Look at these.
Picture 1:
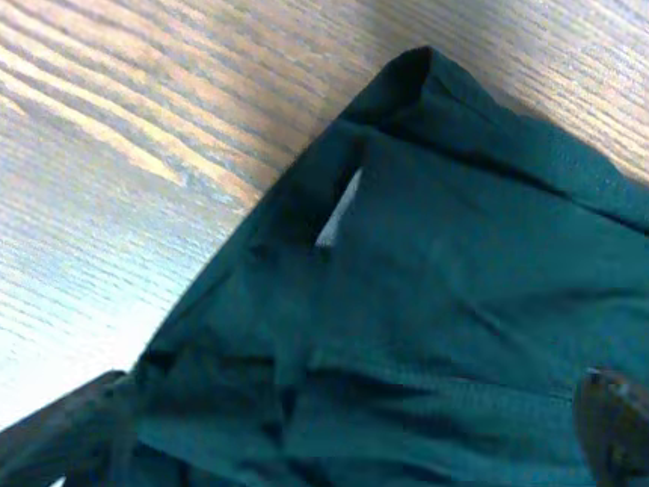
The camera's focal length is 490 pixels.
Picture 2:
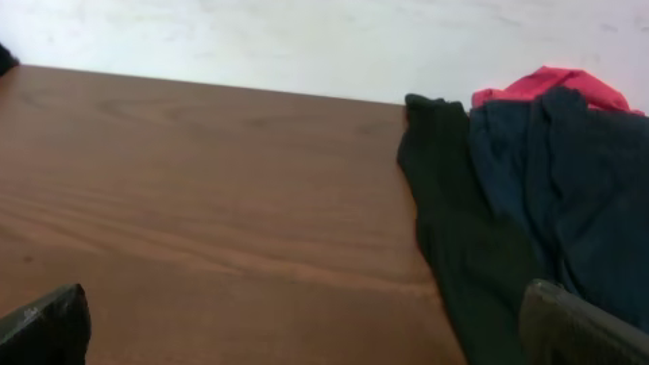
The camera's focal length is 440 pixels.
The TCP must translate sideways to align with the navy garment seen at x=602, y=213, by 216 millimetres to the right.
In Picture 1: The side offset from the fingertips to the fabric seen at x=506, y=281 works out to 77 millimetres to the right.
